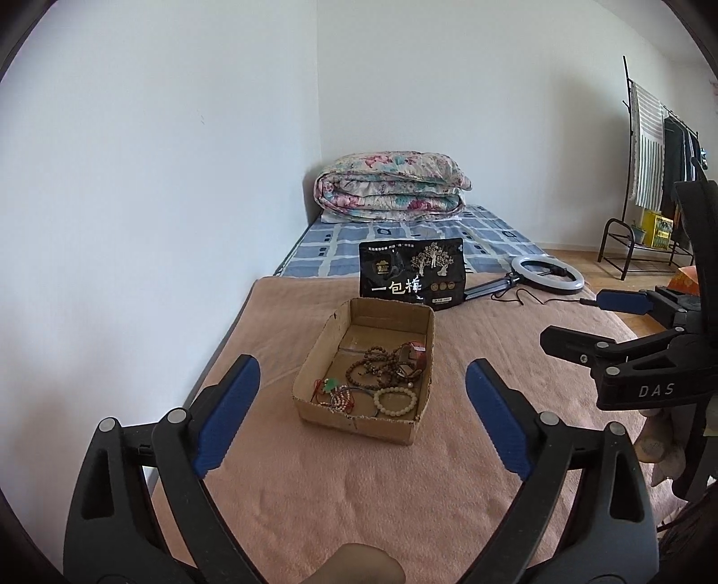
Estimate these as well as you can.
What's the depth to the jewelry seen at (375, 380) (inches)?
Around 16.3 inches.

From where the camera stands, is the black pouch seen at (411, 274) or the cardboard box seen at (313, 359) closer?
The cardboard box.

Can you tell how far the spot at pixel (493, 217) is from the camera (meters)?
Around 1.379 meters.

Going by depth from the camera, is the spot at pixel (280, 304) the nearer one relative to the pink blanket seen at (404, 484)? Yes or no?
No.

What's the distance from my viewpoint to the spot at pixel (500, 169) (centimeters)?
Around 154.6 centimeters.

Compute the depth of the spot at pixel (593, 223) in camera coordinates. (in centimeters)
Around 162.0 centimeters.

